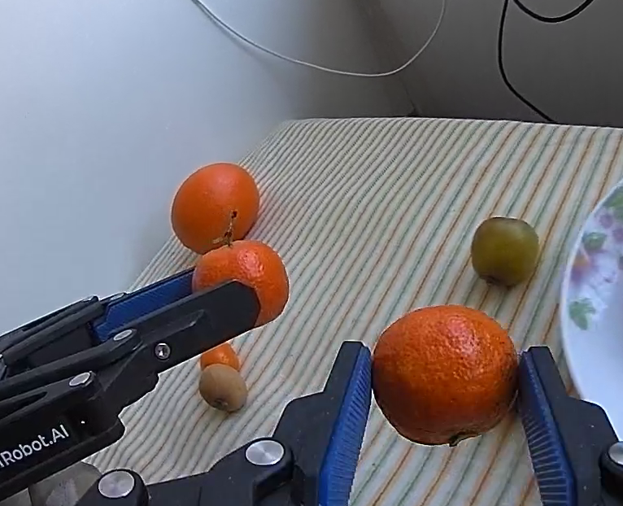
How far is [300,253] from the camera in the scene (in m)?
0.342

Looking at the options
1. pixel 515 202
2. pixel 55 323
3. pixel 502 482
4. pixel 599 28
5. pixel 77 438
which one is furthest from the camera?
pixel 599 28

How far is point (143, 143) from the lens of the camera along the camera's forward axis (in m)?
0.441

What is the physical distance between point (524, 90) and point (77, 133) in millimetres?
463

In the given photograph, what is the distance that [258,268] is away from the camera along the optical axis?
179 millimetres

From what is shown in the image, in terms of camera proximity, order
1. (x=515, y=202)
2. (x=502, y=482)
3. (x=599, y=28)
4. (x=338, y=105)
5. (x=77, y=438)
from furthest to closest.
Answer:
(x=338, y=105) → (x=599, y=28) → (x=515, y=202) → (x=502, y=482) → (x=77, y=438)

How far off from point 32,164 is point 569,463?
1.416 ft

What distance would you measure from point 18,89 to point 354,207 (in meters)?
0.301

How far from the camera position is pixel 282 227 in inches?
14.80

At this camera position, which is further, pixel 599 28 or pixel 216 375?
pixel 599 28

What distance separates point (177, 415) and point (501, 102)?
476 millimetres

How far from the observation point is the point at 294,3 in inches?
20.05

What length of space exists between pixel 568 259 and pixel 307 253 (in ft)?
0.622

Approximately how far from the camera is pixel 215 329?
6.42 inches

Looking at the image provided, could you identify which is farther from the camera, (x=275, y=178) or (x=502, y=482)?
(x=275, y=178)

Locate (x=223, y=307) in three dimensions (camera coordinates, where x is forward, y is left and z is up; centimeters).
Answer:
(16.5, 3.0, -1.8)

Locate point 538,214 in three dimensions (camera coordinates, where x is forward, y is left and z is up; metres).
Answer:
(0.247, -0.120, 0.021)

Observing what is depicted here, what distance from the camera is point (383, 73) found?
1.992ft

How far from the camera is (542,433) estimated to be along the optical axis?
0.275 ft

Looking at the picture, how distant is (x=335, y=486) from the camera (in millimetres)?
80

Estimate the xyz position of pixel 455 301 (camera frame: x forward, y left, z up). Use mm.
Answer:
(241, -71, -24)

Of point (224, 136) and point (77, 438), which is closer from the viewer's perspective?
point (77, 438)

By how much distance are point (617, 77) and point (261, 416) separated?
1.458 ft
